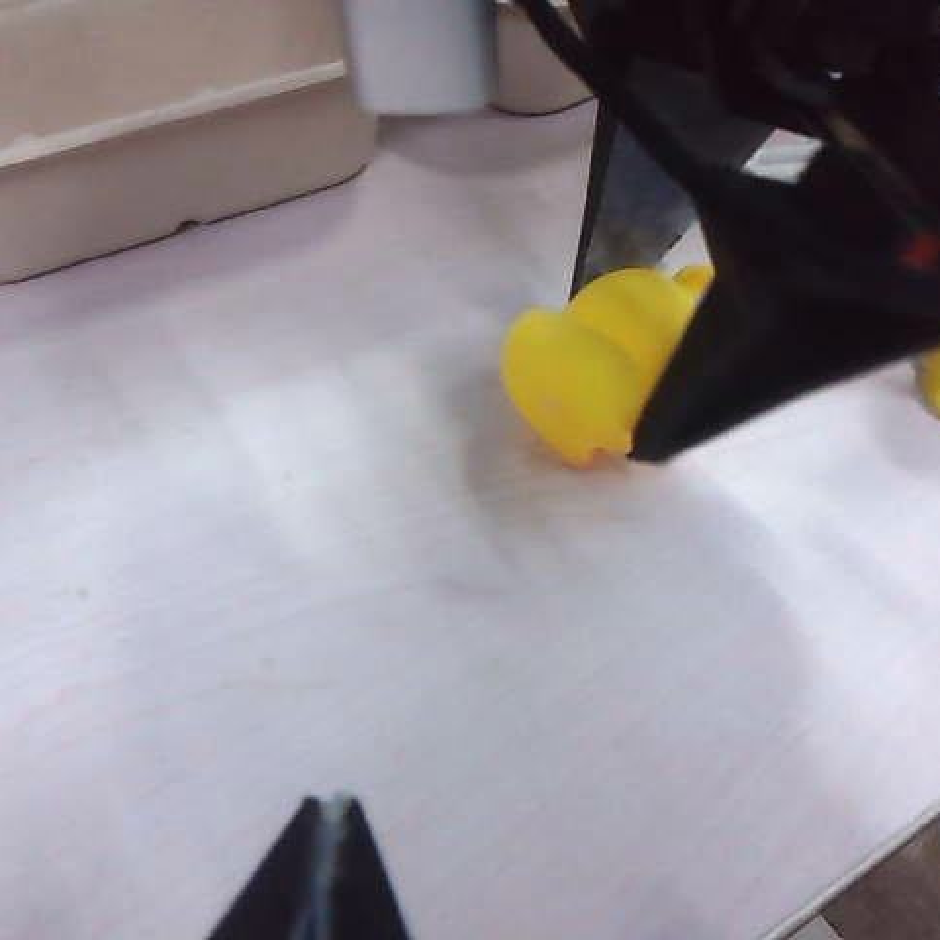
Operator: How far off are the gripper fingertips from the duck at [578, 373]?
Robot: The duck at [578, 373] is 0.130 meters away.
